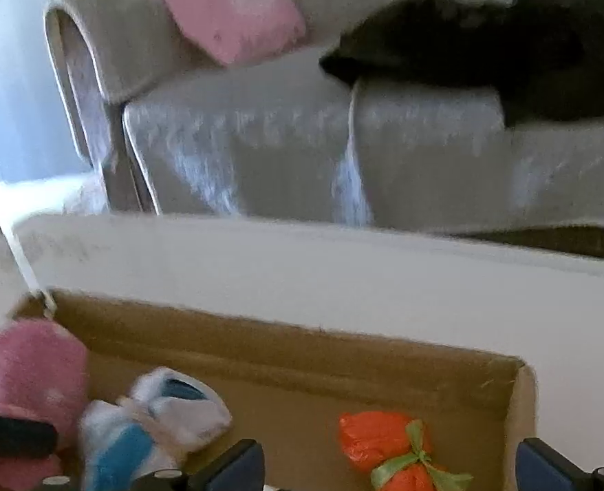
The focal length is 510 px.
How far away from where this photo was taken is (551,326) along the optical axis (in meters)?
0.283

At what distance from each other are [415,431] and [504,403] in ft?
0.185

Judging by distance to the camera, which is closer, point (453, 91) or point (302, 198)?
point (453, 91)

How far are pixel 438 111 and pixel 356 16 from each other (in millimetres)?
636

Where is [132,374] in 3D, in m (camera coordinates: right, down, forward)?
(-0.106, 0.075, 0.293)

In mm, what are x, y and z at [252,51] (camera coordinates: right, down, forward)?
(-150, -528, 1312)

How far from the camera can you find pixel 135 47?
1.197 meters

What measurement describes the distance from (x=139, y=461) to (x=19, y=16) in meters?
2.166

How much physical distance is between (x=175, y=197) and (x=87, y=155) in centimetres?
34.4

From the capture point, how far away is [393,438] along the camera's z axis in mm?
196

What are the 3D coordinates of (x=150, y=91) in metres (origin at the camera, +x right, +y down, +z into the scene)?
(-0.402, -0.404, 1.244)

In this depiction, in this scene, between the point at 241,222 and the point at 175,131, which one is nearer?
the point at 241,222

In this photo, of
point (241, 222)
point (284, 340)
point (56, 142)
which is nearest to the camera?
point (284, 340)

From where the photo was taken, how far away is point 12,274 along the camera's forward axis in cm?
44.8

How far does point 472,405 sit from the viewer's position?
9.02 inches

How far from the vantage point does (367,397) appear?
248 mm

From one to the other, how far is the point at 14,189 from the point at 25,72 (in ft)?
1.886

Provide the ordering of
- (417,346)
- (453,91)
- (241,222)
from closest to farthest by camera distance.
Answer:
1. (417,346)
2. (241,222)
3. (453,91)

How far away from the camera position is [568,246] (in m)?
0.966

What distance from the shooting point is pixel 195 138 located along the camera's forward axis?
116.2 cm

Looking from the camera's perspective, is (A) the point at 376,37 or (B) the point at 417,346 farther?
(A) the point at 376,37

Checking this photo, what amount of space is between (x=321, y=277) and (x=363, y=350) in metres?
0.119

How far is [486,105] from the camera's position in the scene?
892mm
